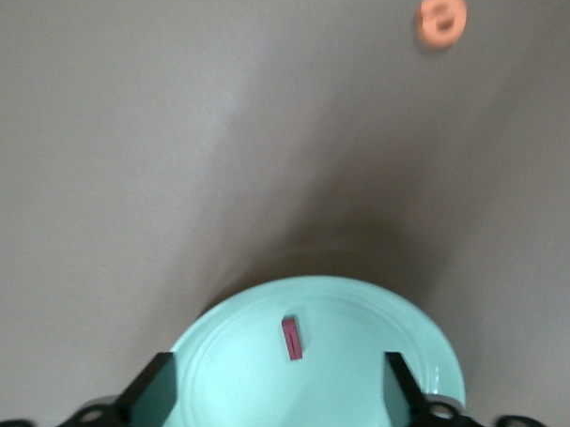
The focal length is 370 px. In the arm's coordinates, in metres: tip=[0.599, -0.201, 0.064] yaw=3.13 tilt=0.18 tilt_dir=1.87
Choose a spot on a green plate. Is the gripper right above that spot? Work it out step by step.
Green plate: at (242, 392)
Where the gripper would land: (280, 300)
Error right in the image ≈ -0.028 m
Error up in the image ≈ -0.067 m
Image right, in the arm's axes = (cos(yaw), sin(yaw)) = (cos(3.13), sin(3.13)) = (-1.000, 0.012)
Image up, in the arm's axes = (-sin(yaw), cos(yaw)) = (-0.012, -1.000)
Move = error right × image right + error up × image up = -0.028 × (-1.000, 0.012) + (-0.067) × (-0.012, -1.000) = (0.029, 0.067) m
Target = tip + move = (0.599, -0.201) + (0.029, 0.067) = (0.628, -0.134) m
Length of the move = √(0.029² + 0.067²) = 0.073 m
Lined up (within 0.02 m)? 0.073 ≥ 0.02, so no
